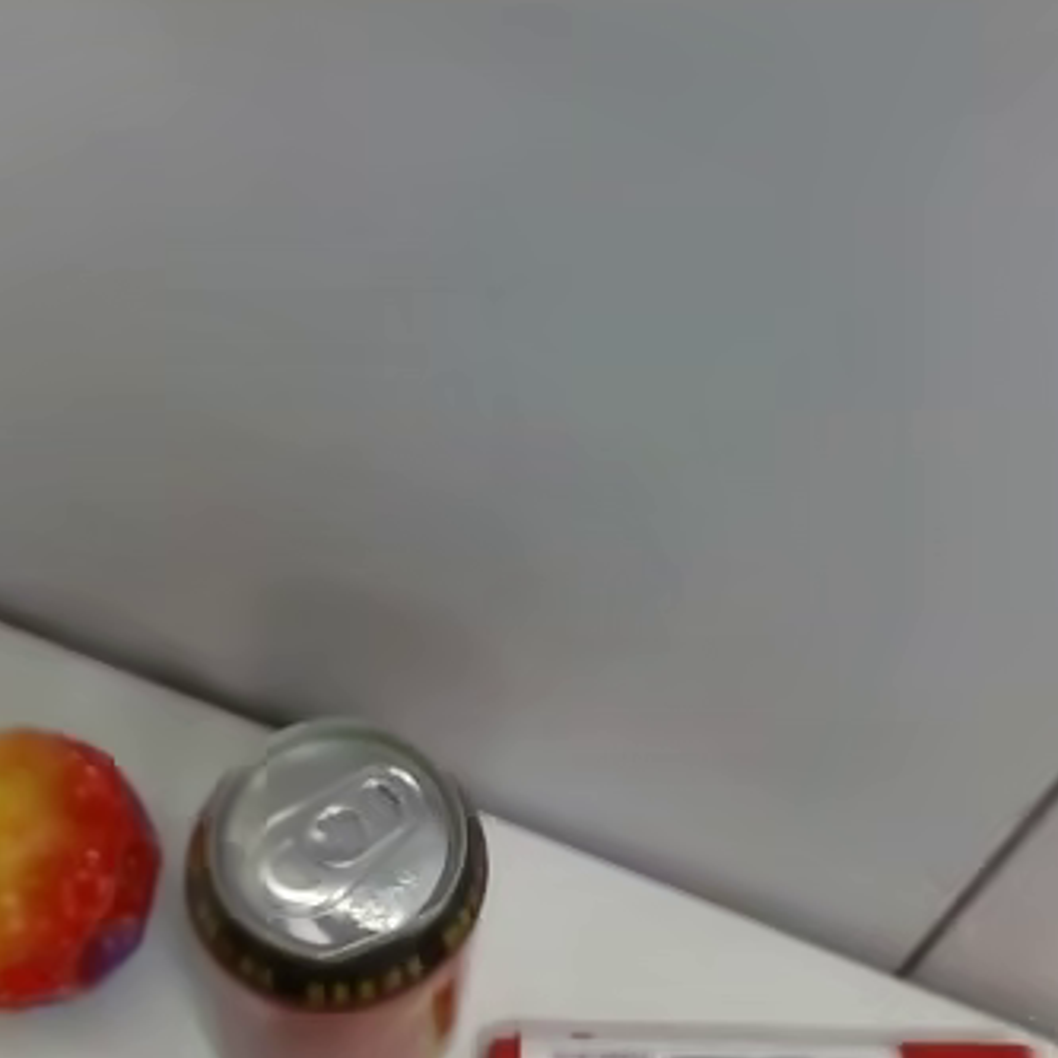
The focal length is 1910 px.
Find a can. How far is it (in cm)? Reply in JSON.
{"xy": [335, 862], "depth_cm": 41.1}
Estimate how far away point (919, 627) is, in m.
0.41
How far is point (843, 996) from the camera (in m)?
0.54
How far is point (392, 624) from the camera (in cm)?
49.6
